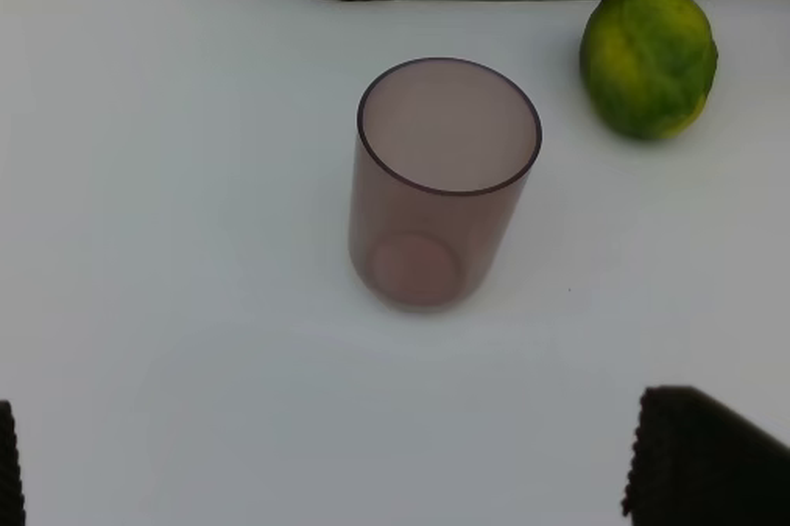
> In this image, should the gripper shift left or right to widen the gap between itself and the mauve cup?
Left.
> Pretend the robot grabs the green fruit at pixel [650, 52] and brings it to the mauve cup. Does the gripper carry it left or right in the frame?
Left.
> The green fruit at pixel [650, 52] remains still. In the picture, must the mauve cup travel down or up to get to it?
Up.
